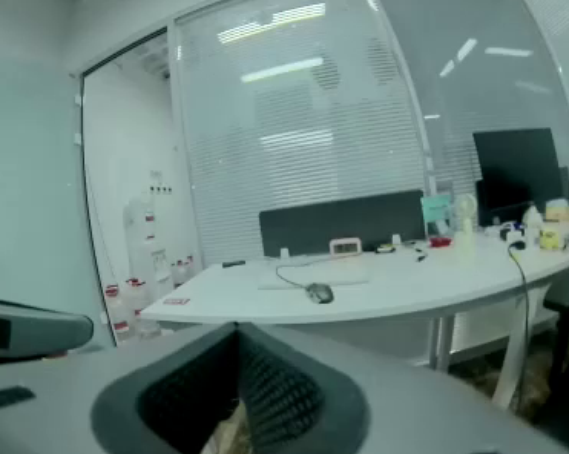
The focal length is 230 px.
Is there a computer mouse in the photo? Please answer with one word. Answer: Yes
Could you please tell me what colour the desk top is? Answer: The desk top is white.
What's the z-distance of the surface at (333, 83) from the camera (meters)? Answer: 1.094
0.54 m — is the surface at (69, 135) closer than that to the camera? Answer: No.
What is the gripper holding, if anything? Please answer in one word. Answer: Nothing
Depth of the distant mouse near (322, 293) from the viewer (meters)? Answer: 0.620
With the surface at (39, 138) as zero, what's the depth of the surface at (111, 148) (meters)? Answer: 0.918
